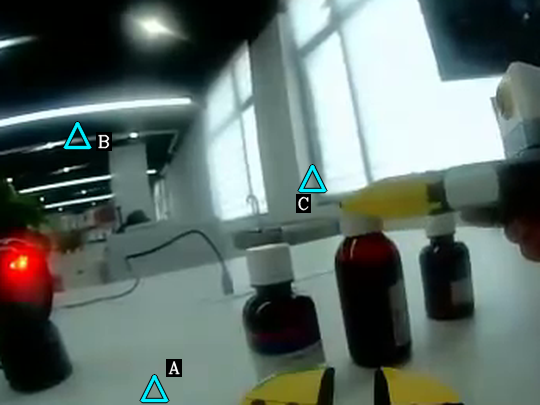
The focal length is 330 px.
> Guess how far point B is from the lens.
approximately 3.87 m
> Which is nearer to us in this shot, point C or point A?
point A
